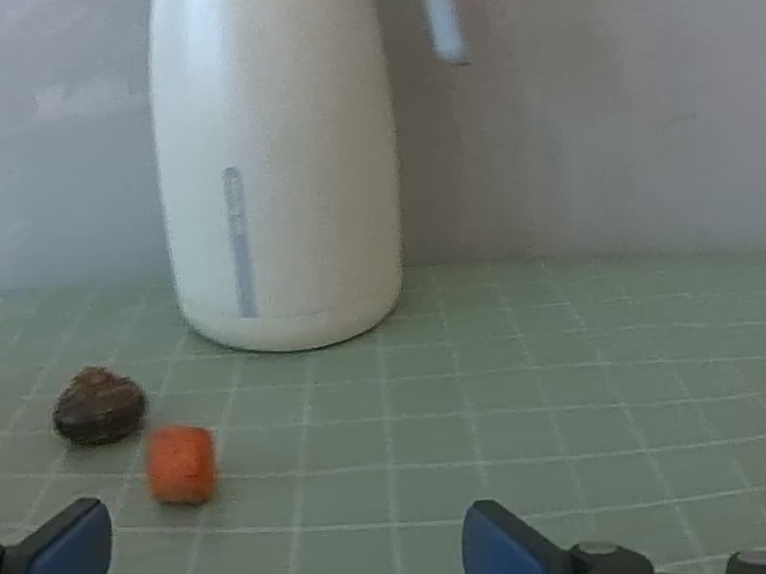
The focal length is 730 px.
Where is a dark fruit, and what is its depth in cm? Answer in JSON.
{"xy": [101, 406], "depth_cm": 32.0}
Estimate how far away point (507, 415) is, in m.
0.32
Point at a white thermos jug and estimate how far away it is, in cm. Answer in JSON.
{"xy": [264, 39], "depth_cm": 32.1}
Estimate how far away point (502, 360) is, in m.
0.36
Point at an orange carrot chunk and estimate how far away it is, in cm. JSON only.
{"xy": [183, 467], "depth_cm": 27.1}
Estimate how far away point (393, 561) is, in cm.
24.9
